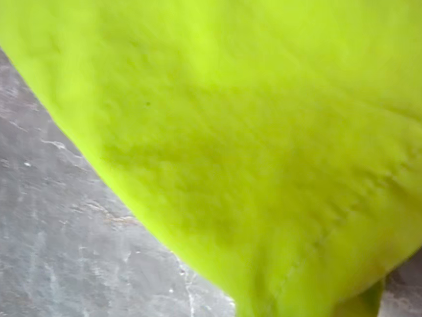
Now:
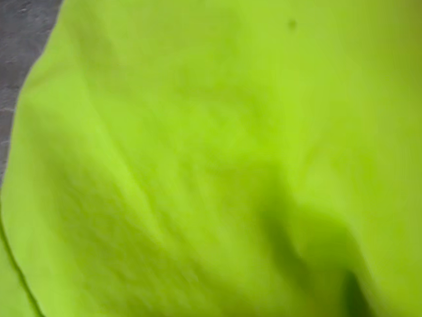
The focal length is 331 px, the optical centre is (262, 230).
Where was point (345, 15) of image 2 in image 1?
out of view
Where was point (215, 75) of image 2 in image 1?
out of view
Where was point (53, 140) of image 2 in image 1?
out of view
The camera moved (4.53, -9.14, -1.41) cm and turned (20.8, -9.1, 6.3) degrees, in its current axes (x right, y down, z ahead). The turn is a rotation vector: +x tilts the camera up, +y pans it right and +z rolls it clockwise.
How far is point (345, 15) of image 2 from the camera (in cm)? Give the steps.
Same point in image 1: out of view, so can't triangulate
Depth by eye ≈ 6.8 cm
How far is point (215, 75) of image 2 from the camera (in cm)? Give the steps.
Same point in image 1: out of view, so can't triangulate
Depth by eye ≈ 9.5 cm
